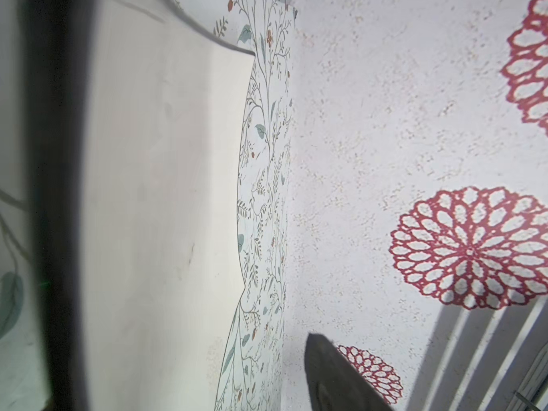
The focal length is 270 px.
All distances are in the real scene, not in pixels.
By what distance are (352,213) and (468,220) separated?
156 millimetres

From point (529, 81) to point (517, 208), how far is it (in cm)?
15.7

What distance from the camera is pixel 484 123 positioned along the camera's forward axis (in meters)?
0.416

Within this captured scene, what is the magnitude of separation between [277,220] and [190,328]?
23.9 centimetres

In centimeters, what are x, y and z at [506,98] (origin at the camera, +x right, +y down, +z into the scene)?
(28.0, -12.5, 39.9)

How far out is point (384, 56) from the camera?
40.7 cm

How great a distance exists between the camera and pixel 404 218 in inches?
19.68

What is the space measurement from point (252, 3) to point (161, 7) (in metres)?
0.134

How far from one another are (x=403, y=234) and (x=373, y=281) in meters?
0.111

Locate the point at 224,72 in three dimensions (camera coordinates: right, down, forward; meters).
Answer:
(-0.040, -0.100, 0.208)

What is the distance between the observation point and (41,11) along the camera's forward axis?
7.6 cm

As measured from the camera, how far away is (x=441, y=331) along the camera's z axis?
1.877ft

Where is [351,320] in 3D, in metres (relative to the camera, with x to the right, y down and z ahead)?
(0.154, 0.229, 0.628)

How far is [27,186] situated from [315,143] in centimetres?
44.1

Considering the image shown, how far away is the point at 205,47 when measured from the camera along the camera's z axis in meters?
0.177

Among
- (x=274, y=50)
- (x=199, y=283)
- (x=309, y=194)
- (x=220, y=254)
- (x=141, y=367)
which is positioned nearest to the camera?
(x=141, y=367)

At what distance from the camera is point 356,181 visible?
49.4cm

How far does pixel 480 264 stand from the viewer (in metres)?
0.500

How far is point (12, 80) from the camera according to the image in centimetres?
7.1

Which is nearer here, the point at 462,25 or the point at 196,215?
the point at 196,215

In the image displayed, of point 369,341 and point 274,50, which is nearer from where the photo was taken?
point 274,50

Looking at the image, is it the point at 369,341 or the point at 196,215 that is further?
the point at 369,341

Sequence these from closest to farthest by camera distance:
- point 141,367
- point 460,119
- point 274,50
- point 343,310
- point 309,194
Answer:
point 141,367
point 274,50
point 460,119
point 309,194
point 343,310
